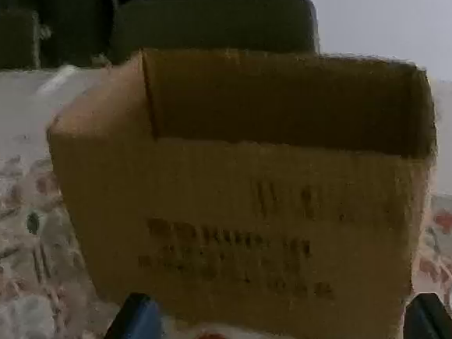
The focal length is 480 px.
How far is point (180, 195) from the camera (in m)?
0.263
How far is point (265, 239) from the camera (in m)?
0.268
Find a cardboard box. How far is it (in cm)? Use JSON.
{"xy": [256, 192], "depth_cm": 25.0}
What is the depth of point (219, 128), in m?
0.401
